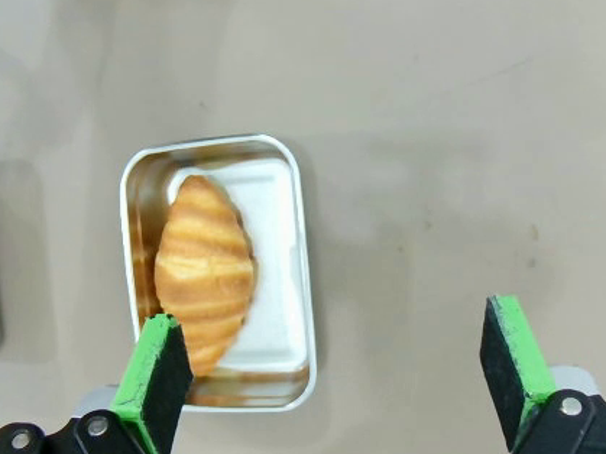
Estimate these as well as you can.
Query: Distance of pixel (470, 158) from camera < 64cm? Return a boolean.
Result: True
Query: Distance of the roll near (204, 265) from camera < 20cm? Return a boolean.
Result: False
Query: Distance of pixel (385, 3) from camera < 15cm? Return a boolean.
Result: False
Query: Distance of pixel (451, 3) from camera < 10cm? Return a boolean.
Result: False
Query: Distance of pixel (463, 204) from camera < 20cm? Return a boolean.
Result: False
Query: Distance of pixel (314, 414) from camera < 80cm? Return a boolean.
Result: True
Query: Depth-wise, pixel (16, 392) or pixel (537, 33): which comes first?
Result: Pixel (537, 33)
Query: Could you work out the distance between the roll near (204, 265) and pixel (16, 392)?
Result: Approx. 27.2cm
